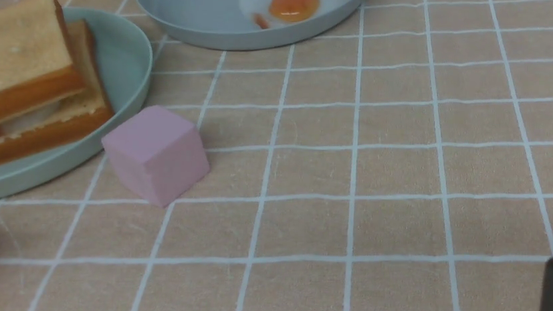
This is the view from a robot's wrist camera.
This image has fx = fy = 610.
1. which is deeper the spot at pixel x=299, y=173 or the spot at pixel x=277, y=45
spot at pixel x=277, y=45
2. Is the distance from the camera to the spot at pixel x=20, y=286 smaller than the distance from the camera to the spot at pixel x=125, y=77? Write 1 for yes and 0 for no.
1
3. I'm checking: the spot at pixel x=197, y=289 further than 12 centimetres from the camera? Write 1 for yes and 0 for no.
1
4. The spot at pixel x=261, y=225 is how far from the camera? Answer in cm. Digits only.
31.0
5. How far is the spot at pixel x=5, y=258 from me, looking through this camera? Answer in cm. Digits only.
32.0
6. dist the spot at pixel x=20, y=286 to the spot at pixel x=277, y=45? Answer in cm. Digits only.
22.2
